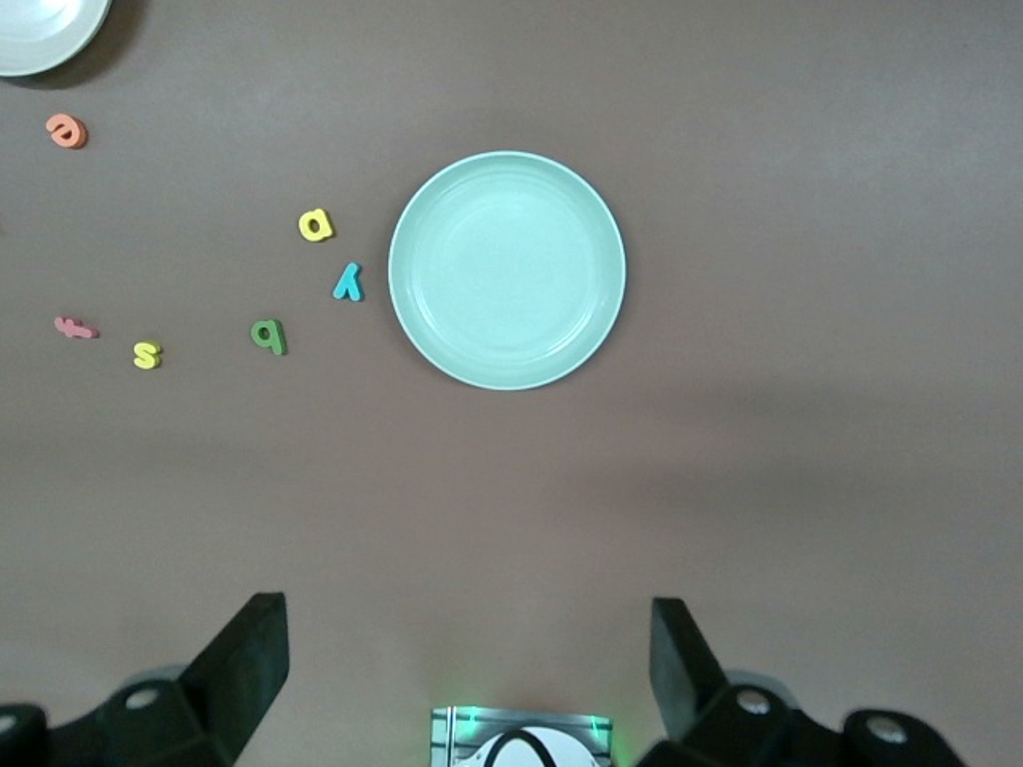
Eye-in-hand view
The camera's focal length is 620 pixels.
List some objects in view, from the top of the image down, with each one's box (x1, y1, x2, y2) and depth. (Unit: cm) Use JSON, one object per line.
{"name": "turquoise plate", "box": [388, 152, 625, 390], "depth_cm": 53.9}
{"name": "yellow letter", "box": [299, 208, 334, 243], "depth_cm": 53.4}
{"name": "yellow letter", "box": [134, 340, 161, 371], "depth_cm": 55.7}

